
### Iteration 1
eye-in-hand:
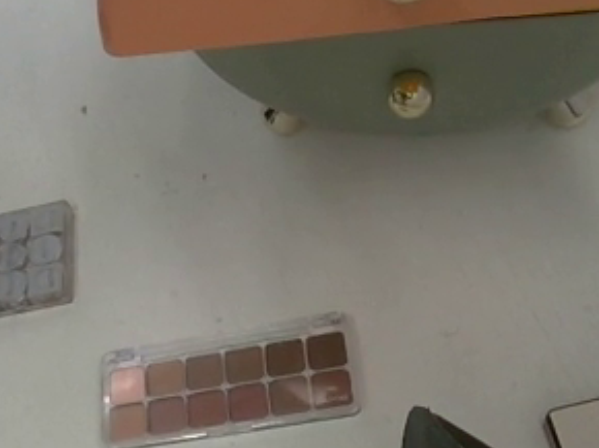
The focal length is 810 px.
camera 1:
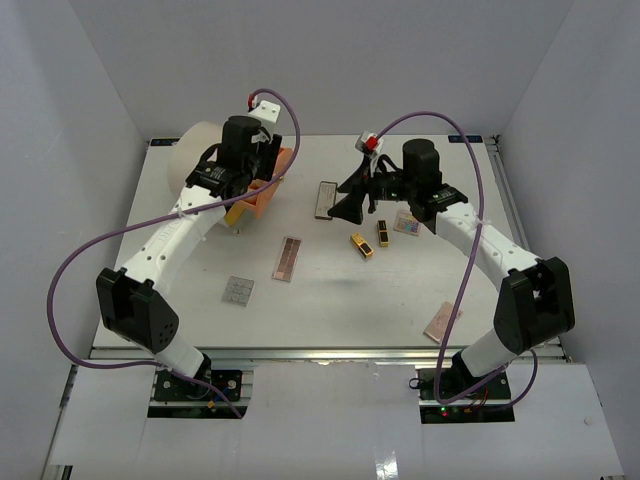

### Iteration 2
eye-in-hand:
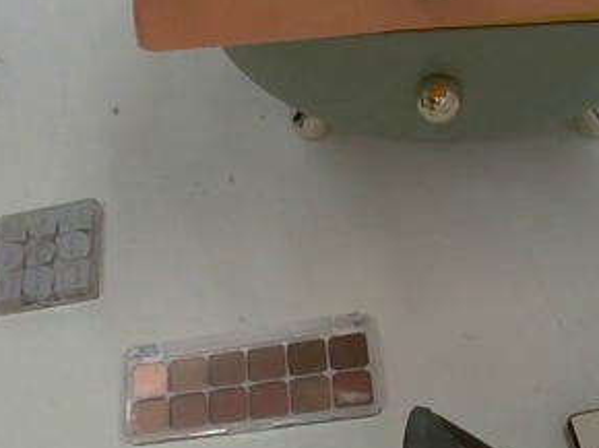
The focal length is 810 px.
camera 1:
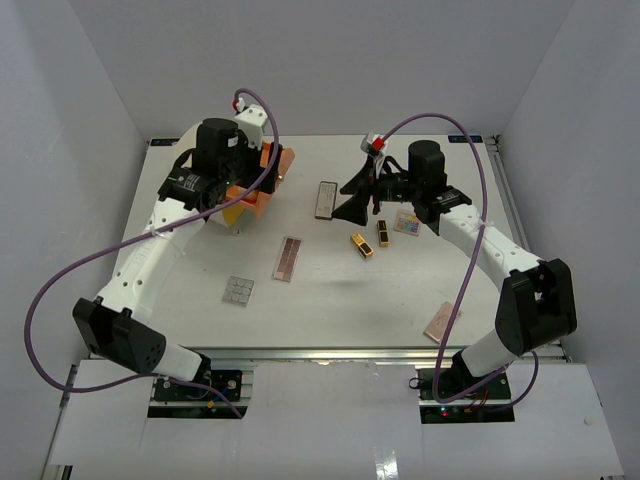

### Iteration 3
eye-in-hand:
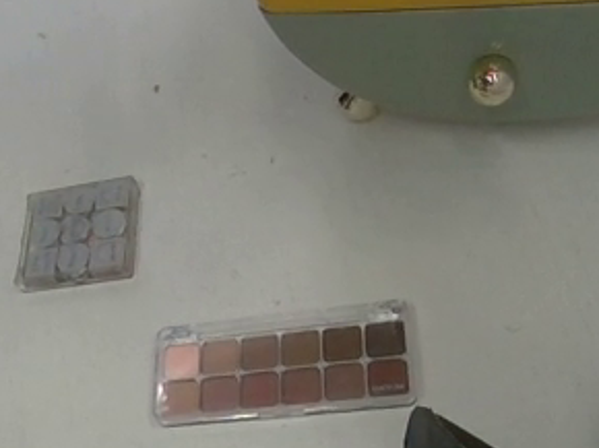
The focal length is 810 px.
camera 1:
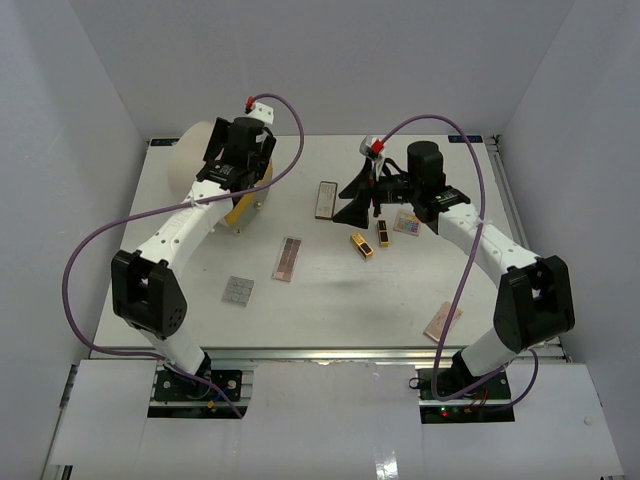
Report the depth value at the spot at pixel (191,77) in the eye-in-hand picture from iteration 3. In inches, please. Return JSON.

{"value_in": 21.0}

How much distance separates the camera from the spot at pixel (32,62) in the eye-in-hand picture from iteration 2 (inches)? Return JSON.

{"value_in": 22.8}

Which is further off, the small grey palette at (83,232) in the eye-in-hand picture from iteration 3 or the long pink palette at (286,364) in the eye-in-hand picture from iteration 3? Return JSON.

{"value": "small grey palette"}

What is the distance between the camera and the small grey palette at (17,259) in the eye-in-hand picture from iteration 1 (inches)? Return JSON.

{"value_in": 18.1}

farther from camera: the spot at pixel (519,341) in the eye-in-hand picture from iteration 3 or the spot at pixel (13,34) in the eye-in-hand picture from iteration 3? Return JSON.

{"value": "spot at pixel (13,34) in the eye-in-hand picture from iteration 3"}

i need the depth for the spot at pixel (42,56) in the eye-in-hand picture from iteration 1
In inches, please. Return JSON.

{"value_in": 22.1}

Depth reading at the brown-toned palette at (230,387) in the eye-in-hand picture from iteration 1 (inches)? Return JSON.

{"value_in": 15.8}

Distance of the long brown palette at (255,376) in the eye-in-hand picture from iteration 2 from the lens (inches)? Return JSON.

{"value_in": 16.0}

